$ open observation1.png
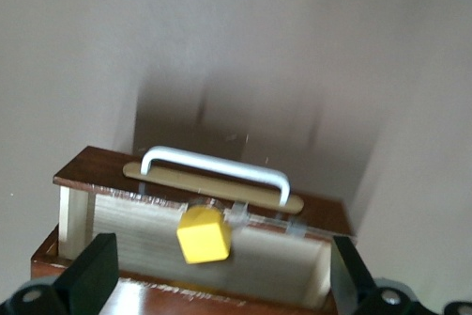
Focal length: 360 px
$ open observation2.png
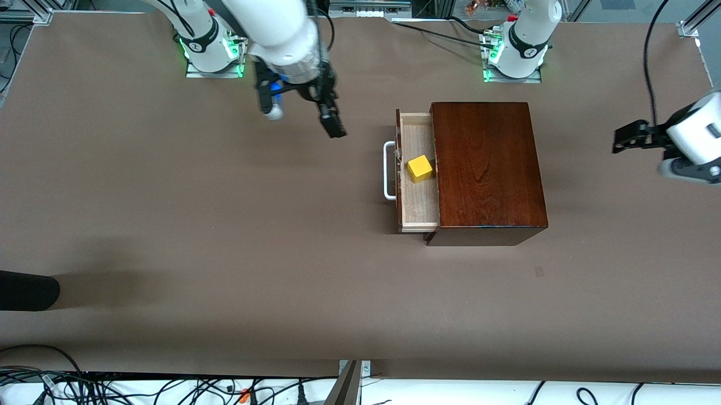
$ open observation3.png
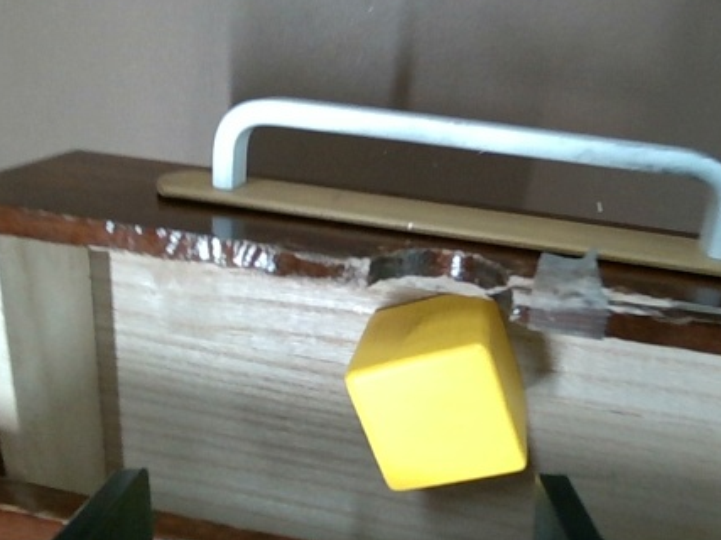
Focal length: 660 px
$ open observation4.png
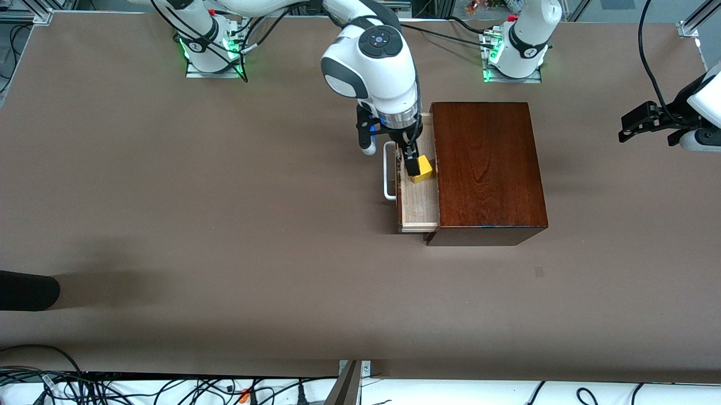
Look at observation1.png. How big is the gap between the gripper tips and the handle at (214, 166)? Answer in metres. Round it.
Something like 0.24 m.
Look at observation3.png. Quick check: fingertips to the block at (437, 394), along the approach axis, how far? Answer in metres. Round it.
The block at (437, 394): 0.05 m.
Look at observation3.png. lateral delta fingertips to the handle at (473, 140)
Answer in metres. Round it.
Maybe 0.04 m to the right.
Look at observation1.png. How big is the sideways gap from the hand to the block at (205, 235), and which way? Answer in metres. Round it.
Looks like 0.04 m to the left.
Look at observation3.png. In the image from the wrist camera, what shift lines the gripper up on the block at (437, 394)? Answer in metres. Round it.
Slide 0.03 m to the right and 0.01 m up.
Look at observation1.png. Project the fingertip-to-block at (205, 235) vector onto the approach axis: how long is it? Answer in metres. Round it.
About 0.24 m along the axis.
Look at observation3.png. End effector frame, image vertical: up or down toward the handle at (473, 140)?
That's a move up.
